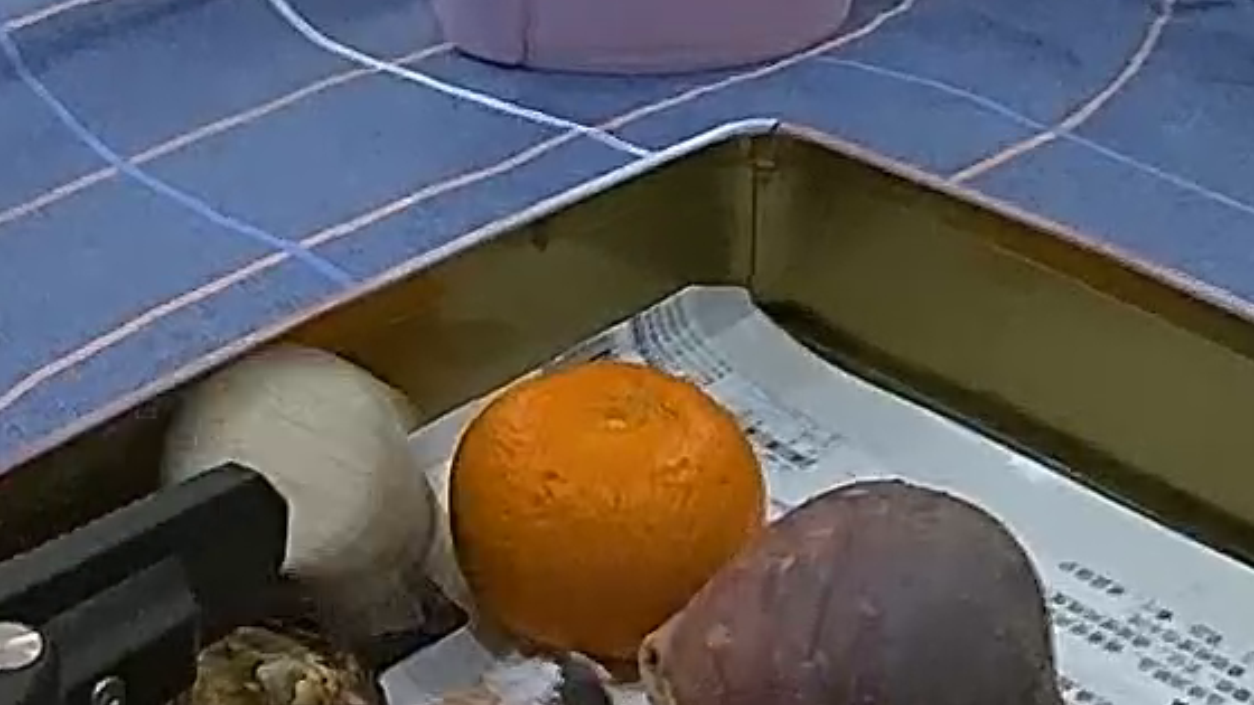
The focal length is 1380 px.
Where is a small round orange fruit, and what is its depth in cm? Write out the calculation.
Pixel: (601, 491)
Endpoints: (483, 609), (699, 389)
Size in pixels = sqrt((699 - 483)**2 + (609 - 389)**2) = 308 px
Actual size ~ 4.4 cm
Depth = focal length * actual size / size in pixels = 1380 * 4.4 / 308 = 19.7 cm
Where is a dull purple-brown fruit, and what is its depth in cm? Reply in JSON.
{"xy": [863, 672], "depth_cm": 14.7}
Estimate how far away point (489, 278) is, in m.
0.220
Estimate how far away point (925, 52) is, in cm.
40.3
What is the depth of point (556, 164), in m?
0.331
